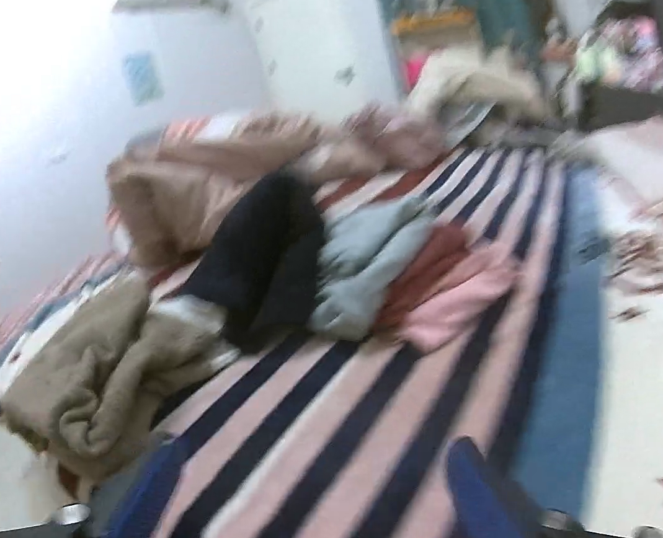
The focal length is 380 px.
<question>Taking 200 mm as the threshold, is pixel 393,387 beyond it from the camera?
A) Yes B) No</question>
<answer>A)</answer>
<question>Is it pixel 72,440 or pixel 57,126 that's farther from the camera?
A) pixel 57,126 B) pixel 72,440</question>
<answer>A)</answer>
<question>What's the depth of pixel 392,324 in this frame?
A) 691 mm B) 169 mm C) 270 mm D) 432 mm</question>
<answer>D)</answer>
<question>Calculate the distance from pixel 393,387 to pixel 465,204.
A) 1894 mm B) 1025 mm C) 3501 mm D) 554 mm</question>
<answer>D)</answer>
<question>What depth would a depth sensor at the camera report for pixel 465,204?
A) 449 mm B) 791 mm C) 2453 mm D) 1393 mm</question>
<answer>B)</answer>
<question>Quick sanity check: pixel 432,60 more than 4000 mm out from the camera?
A) No B) Yes</question>
<answer>A)</answer>
<question>Looking at this photo, what's the depth of pixel 258,401?
A) 375 mm B) 198 mm</question>
<answer>A)</answer>
<question>Measure the straight-line distance from pixel 57,126 to pixel 392,324.
A) 3973 mm B) 1650 mm C) 6166 mm D) 2561 mm</question>
<answer>D)</answer>
